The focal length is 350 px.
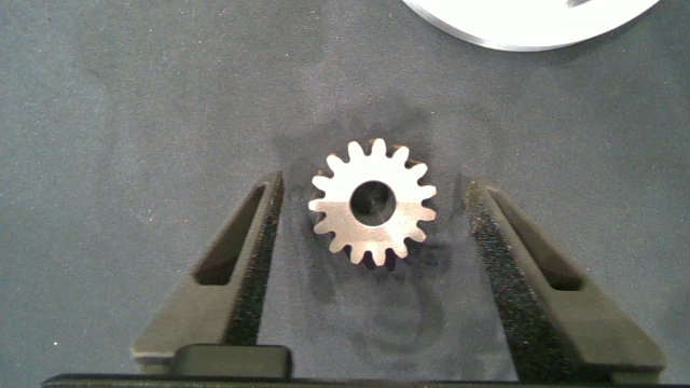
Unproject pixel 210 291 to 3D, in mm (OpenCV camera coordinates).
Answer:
(-29, 21, 75)

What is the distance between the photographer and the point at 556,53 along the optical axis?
0.13 m

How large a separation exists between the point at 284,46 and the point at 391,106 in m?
0.05

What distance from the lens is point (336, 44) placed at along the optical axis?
0.426 feet

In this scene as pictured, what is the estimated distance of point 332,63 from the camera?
131 mm

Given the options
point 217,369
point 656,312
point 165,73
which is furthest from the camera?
point 656,312

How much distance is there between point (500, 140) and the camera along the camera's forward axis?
13.7 cm

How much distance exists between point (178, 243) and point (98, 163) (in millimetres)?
43

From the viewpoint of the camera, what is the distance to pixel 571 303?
75 millimetres

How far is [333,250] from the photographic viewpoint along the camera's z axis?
113 millimetres

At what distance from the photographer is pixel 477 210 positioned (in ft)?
0.38

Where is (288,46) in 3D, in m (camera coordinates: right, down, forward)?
(-0.021, -0.055, 0.130)

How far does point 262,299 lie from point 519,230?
0.07 metres

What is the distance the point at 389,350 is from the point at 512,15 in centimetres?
14.0

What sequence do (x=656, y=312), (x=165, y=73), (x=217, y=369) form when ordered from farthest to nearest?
1. (x=656, y=312)
2. (x=165, y=73)
3. (x=217, y=369)

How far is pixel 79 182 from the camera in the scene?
0.443ft

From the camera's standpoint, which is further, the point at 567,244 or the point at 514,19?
the point at 567,244

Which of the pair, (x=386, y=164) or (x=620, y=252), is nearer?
(x=386, y=164)

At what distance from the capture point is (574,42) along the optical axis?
0.13m

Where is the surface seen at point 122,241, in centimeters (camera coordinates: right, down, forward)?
(-8.9, 1.9, 13.9)

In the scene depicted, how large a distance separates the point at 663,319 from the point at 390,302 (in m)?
0.12

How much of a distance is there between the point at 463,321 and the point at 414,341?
0.02 meters

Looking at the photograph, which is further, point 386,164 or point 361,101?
point 361,101
